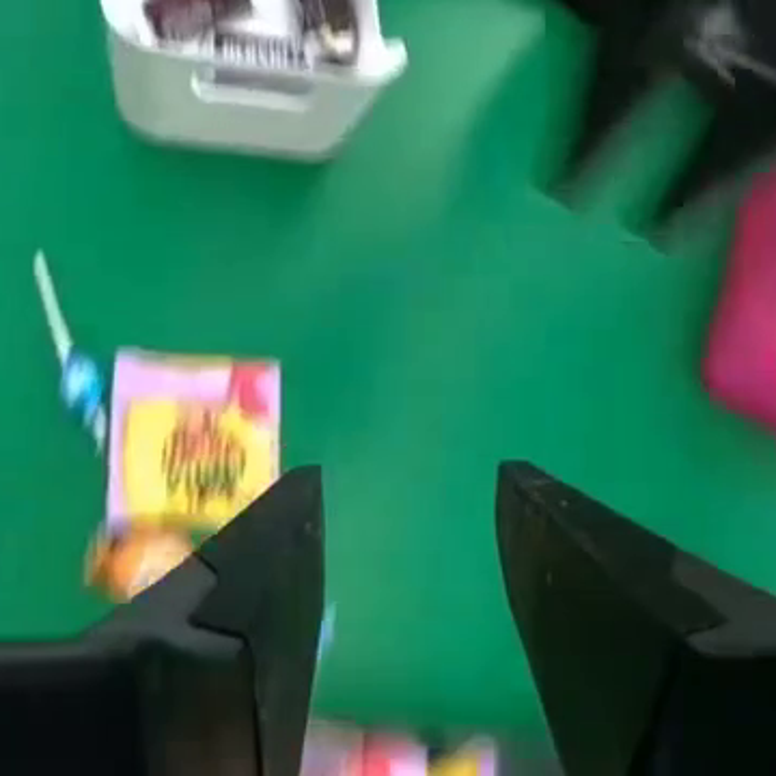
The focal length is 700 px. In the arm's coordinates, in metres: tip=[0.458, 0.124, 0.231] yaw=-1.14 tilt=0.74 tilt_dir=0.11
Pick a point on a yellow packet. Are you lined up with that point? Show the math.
Yellow packet: pixel (190, 440)
Where the gripper would land if it went straight down: (219, 584)
Offset right in the image ~ -0.017 m
Offset up in the image ~ 0.063 m
Image right, in the arm's axes = (cos(yaw), sin(yaw)) = (cos(-1.14), sin(-1.14)) = (0.418, -0.909)
Image up, in the arm's axes = (-sin(yaw), cos(yaw)) = (0.909, 0.418)
Move = offset right * image right + offset up * image up = -0.017 * (0.418, -0.909) + 0.063 * (0.909, 0.418) = (0.050, 0.042) m
Target = tip + move = (0.458, 0.124) + (0.050, 0.042) = (0.508, 0.166) m
Length of the move = sqrt(0.050**2 + 0.042**2) = 0.065 m
Lined up (within 0.02 m)? 0.065 >= 0.02, so no
